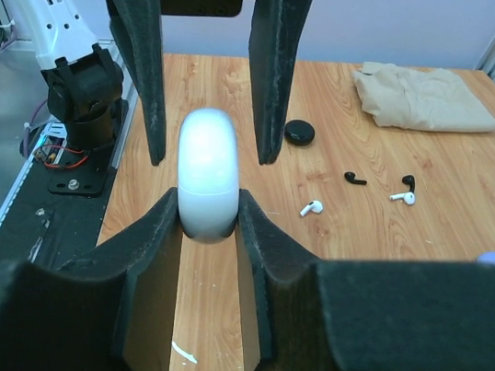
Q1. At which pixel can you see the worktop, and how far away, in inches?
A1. <477, 199>, 19.8 inches

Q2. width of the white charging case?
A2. 0.8 inches

